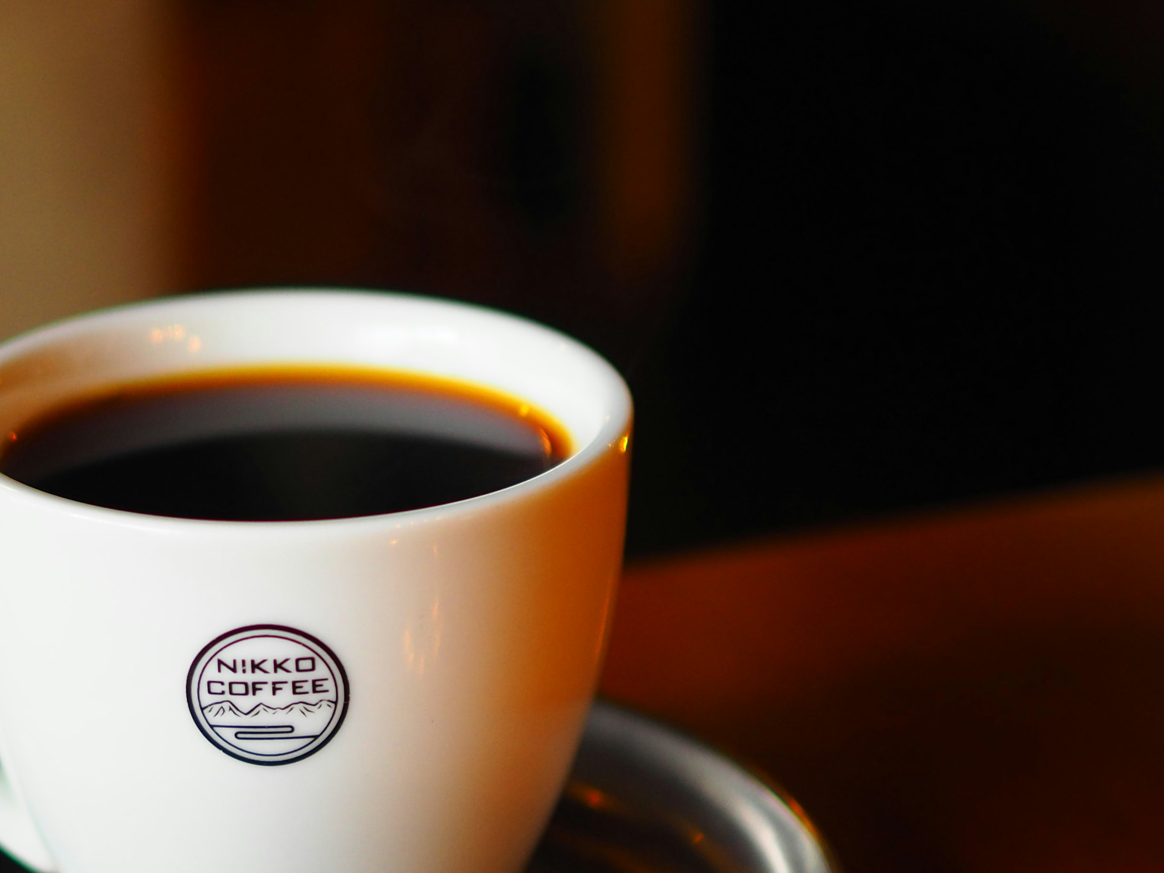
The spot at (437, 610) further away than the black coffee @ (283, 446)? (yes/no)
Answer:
No
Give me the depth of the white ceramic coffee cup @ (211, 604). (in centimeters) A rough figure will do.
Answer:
Approx. 29 centimetres
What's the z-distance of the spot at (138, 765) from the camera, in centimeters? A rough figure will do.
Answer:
Approx. 30 centimetres
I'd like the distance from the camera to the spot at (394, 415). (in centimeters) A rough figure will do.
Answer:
Approx. 34 centimetres
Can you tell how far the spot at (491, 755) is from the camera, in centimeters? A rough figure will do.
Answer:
Approx. 31 centimetres
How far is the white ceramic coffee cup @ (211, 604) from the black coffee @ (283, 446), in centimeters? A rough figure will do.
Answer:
Approx. 6 centimetres
